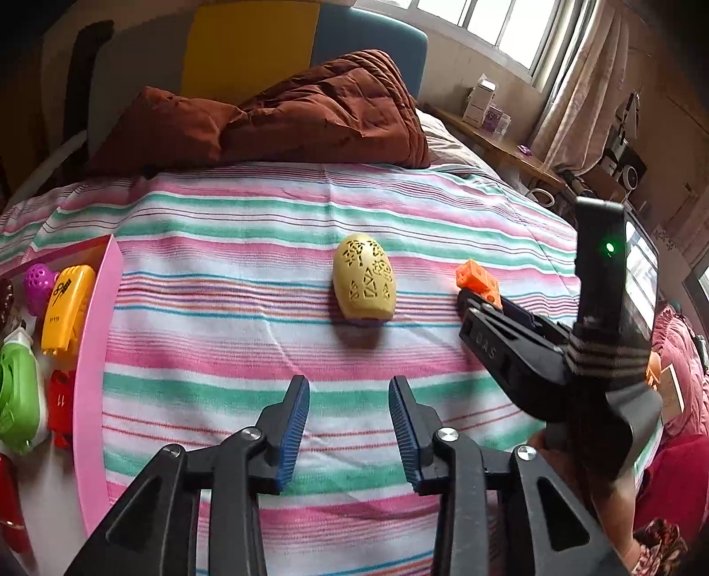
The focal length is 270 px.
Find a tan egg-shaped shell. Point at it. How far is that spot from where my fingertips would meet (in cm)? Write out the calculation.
Where the fingertips would meet: pixel (348, 380), depth ≈ 13.1 cm
Tan egg-shaped shell: pixel (363, 273), depth ≈ 17.4 cm
Forward = object depth − fingertip depth = 17.4 − 13.1 = 4.3 cm
Right of the fingertips ≈ 1.0 cm
Down from the fingertips ≈ -5.8 cm
Distance = √(forward² + right² + down²) = √(4.3² + 1.0² + (-5.8)²) = 7.3 cm
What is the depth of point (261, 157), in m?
0.271
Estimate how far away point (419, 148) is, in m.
0.374
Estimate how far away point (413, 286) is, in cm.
21.6
